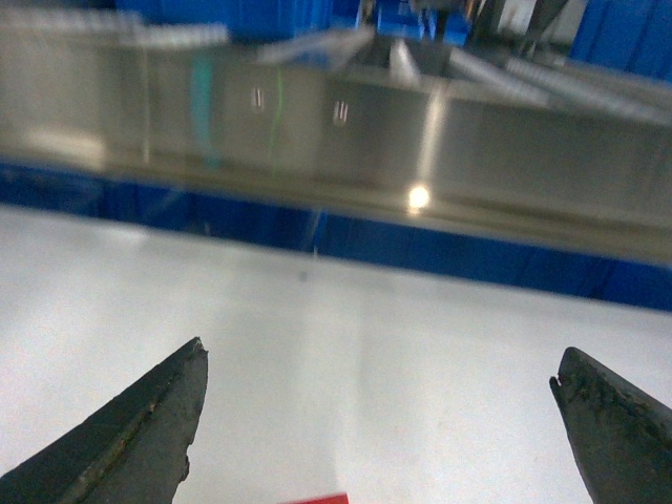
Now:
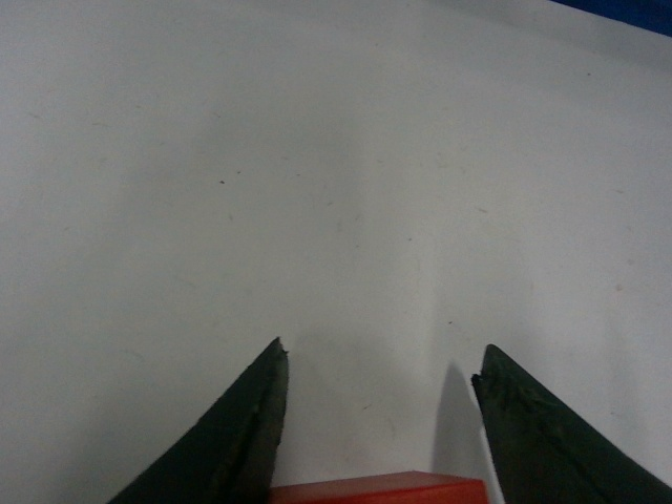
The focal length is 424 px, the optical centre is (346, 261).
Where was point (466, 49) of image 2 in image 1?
[373, 318]
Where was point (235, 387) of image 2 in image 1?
on the gripper
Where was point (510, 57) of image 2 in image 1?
[397, 318]
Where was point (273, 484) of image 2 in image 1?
on the gripper
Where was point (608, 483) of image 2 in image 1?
on the gripper
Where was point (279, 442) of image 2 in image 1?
on the gripper
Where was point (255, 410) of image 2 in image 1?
on the gripper
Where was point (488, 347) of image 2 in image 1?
on the gripper
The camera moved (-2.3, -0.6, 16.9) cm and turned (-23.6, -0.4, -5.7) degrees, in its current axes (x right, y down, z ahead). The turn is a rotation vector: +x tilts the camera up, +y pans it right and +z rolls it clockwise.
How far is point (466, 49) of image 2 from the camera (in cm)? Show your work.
Same point in image 1: (373, 318)
Lens distortion: small
Without the rotation = (373, 318) rotated by (23.6, 0.4, 5.7) degrees = (380, 143)
Parallax in y = 143 - 49 = 94 px
Pixels from centre = 143 - 261 = -118 px
Depth = (focal length * move down - pixels from centre * move ahead) / parallax = (424 * (-0.6) - (-118) * 16.9) / 94 = (-254.4 - (-1994.2)) / 94 = 1739.8 / 94 = 18.5 cm
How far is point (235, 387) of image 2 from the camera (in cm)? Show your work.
Same point in image 1: it moves with the camera, so can't triangulate
Depth ≈ 8.0 cm
